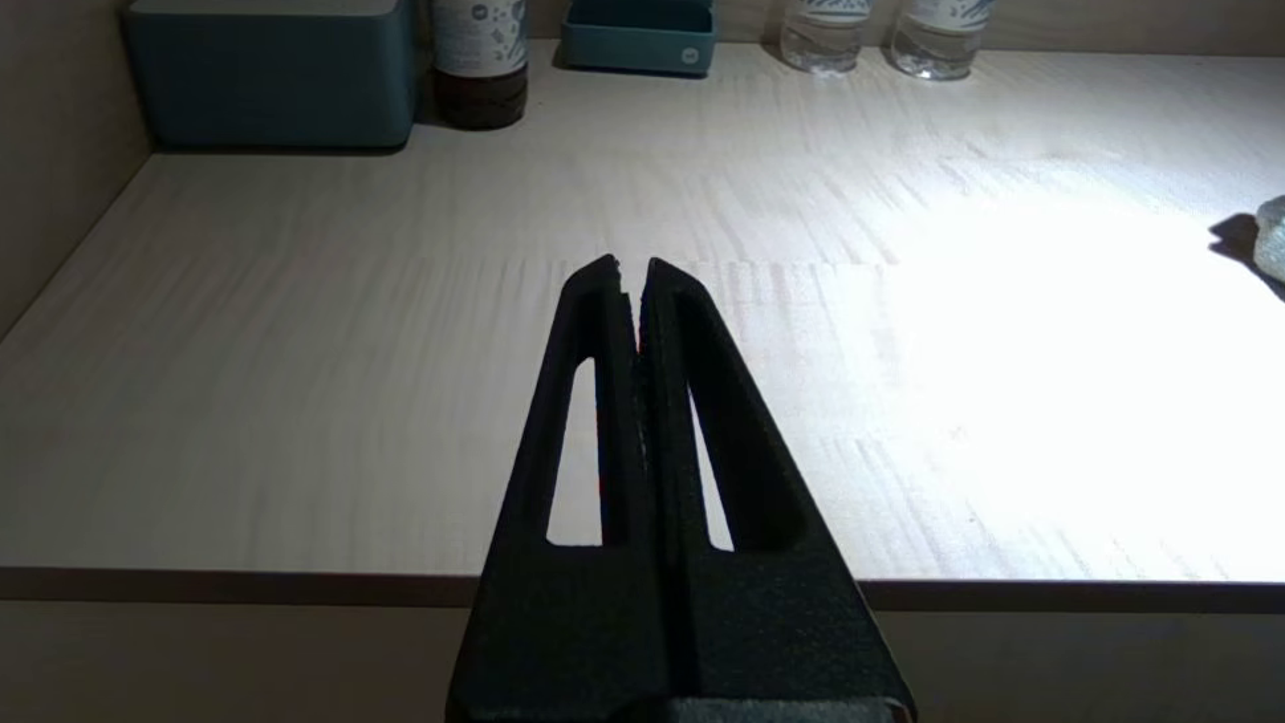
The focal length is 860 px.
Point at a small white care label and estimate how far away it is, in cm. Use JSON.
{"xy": [478, 23], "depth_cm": 54.0}
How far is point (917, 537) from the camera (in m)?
0.326
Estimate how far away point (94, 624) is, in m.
0.324
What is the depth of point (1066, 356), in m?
0.412
